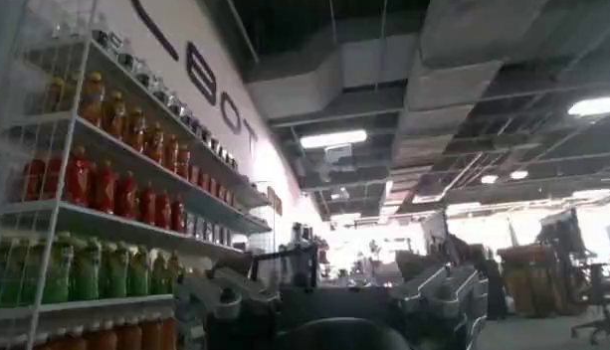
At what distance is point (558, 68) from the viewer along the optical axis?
0.452m

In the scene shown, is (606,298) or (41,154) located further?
(606,298)

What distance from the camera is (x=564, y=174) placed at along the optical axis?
68.9cm

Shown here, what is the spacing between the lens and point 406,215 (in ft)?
2.262

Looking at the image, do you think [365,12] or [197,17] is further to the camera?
[365,12]

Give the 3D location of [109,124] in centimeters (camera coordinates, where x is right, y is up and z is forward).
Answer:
(-8.1, 2.1, 13.8)

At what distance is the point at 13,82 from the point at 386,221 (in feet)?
2.125

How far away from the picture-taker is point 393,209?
69.9cm

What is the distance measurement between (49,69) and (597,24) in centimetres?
52.6

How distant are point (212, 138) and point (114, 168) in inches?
3.71

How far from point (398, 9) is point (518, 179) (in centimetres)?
50.1

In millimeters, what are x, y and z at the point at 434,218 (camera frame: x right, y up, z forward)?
(227, -76, 572)

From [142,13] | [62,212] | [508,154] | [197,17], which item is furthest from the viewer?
[508,154]

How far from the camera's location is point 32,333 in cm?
9.1

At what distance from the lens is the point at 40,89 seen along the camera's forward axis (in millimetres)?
130

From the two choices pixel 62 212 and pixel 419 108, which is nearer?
pixel 62 212

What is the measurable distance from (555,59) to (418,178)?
0.336 metres

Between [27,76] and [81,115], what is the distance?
29 millimetres

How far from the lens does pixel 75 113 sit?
0.368 ft

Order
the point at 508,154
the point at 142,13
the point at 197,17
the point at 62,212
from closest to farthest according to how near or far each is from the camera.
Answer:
the point at 62,212 → the point at 142,13 → the point at 197,17 → the point at 508,154

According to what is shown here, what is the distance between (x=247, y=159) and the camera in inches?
16.48

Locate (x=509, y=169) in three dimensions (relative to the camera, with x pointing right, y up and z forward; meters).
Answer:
(0.428, 0.011, 0.676)

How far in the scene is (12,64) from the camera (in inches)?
4.99
